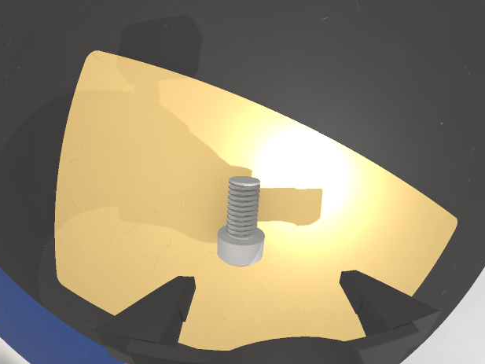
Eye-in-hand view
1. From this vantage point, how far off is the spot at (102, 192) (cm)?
15.8 cm from the camera.
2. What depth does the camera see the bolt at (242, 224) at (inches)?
The depth is 5.4 in.
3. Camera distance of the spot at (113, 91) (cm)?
13.8 cm, roughly.
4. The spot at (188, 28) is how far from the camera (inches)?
Maybe 5.1 in.
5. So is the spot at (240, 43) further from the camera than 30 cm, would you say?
nope
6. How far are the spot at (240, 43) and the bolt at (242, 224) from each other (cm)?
Approximately 11.7 cm.
